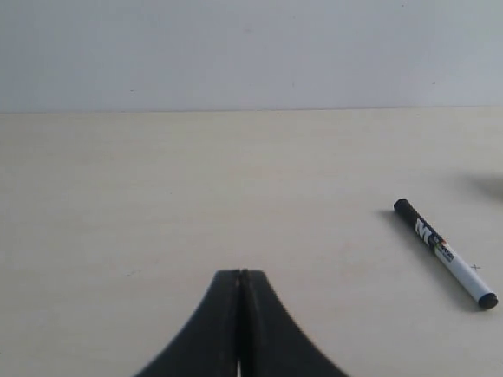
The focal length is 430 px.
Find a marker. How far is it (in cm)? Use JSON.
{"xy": [467, 276], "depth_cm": 37.3}
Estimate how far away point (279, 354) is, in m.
0.076
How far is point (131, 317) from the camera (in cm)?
33.4
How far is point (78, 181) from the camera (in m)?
0.493
